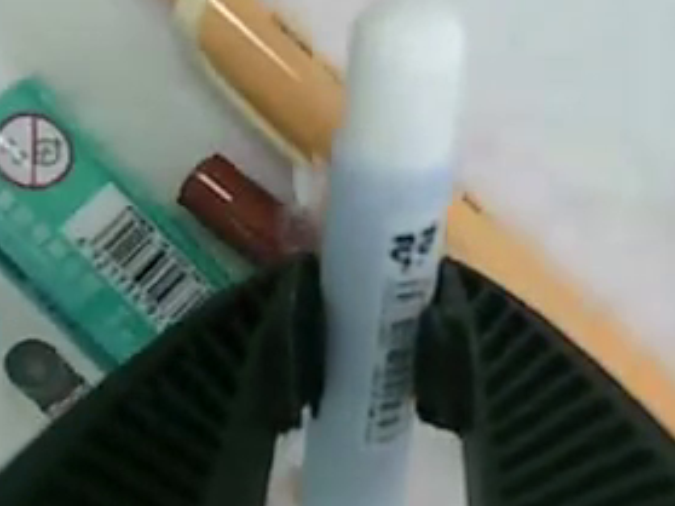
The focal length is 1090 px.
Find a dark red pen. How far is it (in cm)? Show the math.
Position in the image: (233, 204)
Edges: (227, 243), (266, 189)
Size in the image = sqrt((266 - 227)**2 + (243 - 189)**2) = 67 px
Real size ~ 1.0 cm
Depth = focal length * real size / size in the image = 1090 * 1.0 / 67 = 16.3 cm
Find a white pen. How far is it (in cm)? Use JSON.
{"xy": [395, 170], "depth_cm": 13.0}
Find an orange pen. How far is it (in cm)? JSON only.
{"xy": [608, 325], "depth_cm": 17.3}
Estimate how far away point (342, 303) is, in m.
0.137
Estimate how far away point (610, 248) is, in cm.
17.0
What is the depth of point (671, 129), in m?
0.164
